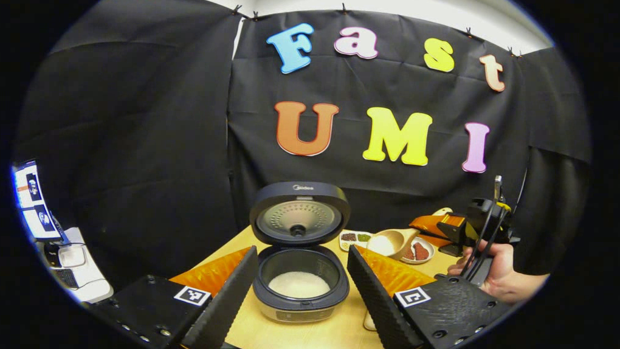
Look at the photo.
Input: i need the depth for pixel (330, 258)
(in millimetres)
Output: 462 millimetres
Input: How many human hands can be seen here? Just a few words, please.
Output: One hand
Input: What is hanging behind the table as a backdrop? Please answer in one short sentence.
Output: Black fabric is hanging behind the table.
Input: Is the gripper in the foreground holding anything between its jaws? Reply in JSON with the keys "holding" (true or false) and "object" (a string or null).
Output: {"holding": false, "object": null}
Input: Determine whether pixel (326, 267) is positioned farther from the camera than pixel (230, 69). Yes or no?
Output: no
